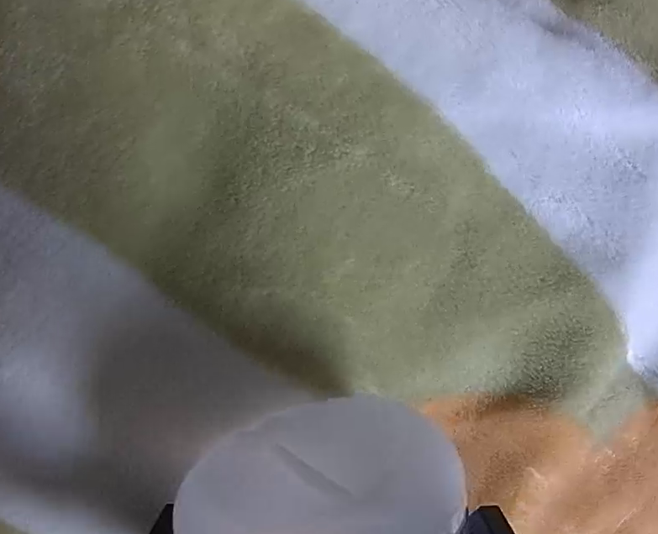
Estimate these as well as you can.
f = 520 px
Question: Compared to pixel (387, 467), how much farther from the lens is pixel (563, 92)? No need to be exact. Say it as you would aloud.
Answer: thirty-nine millimetres

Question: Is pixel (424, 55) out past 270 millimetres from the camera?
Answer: no

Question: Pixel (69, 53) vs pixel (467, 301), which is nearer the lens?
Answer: pixel (69, 53)

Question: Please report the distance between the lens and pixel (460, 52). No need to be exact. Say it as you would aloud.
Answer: one hundred twenty-one millimetres

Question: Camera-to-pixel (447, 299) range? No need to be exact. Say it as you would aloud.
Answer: one hundred twenty-nine millimetres

